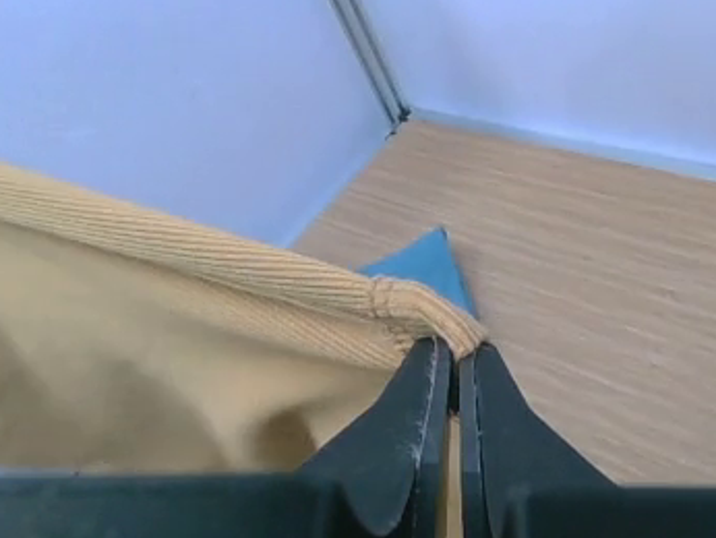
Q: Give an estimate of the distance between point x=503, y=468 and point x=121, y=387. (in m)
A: 0.186 meters
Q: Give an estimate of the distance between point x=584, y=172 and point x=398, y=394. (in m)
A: 0.870 meters
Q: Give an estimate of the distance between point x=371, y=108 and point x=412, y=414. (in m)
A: 1.125 meters
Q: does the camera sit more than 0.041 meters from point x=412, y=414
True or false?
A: true
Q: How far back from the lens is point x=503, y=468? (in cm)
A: 8.1 centimeters
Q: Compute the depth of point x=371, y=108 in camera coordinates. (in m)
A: 1.195 meters
